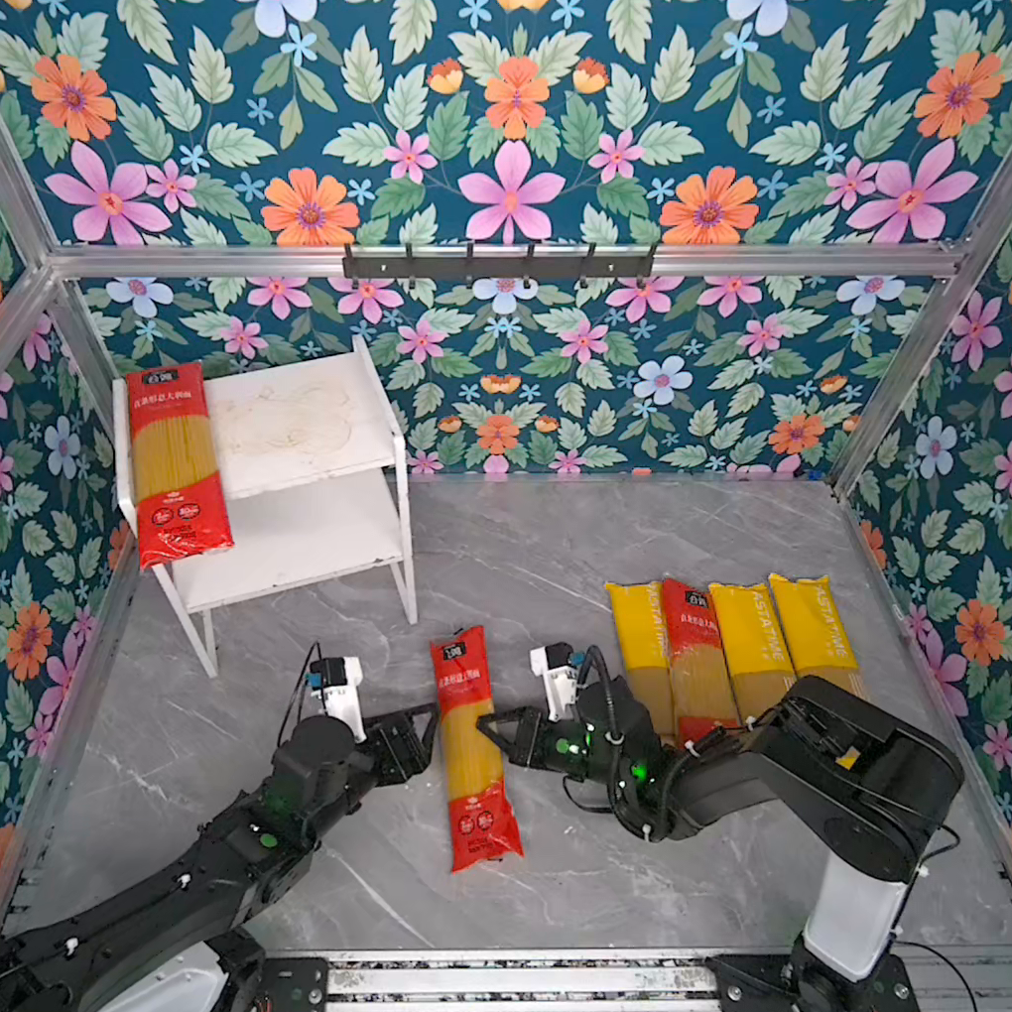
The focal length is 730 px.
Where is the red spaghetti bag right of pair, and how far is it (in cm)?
(180, 498), 72.1 cm
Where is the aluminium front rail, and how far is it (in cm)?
(677, 997), 76.6 cm
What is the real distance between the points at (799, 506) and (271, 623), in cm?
86.7
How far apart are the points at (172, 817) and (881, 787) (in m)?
0.768
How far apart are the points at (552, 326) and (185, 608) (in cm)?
63.0
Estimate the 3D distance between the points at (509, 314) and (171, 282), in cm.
46.7
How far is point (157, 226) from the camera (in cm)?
92.5
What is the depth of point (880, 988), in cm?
75.5
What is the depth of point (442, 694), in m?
0.935
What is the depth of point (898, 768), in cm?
51.5
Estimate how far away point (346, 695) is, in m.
0.773
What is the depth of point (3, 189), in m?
0.869
